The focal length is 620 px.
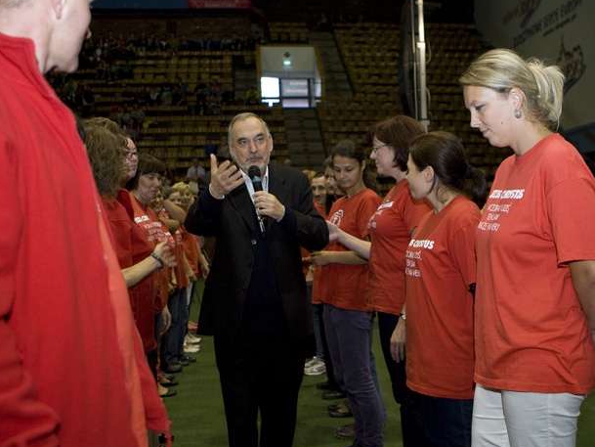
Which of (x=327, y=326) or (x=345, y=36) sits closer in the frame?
(x=327, y=326)

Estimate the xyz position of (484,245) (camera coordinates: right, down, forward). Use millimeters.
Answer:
(543, 63, 1786)

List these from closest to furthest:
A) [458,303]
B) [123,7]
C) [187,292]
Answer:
[458,303], [187,292], [123,7]

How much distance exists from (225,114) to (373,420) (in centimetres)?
1367

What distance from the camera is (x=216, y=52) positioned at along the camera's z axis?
18495mm

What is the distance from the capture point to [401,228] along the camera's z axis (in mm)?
2764

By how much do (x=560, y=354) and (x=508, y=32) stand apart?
17.7m

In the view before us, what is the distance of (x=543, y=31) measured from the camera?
1510 centimetres

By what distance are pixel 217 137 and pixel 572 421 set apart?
46.1ft

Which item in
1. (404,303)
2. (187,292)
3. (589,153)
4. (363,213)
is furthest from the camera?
(589,153)

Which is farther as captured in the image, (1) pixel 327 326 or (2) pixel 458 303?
(1) pixel 327 326

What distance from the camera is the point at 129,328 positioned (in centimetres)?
102

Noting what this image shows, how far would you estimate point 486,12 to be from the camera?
1928cm

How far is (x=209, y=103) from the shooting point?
53.0 ft

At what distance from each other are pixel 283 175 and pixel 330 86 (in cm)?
1553

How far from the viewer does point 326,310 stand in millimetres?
3393

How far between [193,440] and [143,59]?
52.5 feet

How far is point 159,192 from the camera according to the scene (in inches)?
194

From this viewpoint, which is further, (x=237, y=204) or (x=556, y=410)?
(x=237, y=204)

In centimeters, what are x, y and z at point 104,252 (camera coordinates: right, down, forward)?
(-31, 5, 98)

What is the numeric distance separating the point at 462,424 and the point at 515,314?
0.63 meters

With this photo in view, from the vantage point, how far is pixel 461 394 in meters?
2.10

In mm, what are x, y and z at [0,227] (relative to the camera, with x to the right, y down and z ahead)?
(-387, 5, 806)
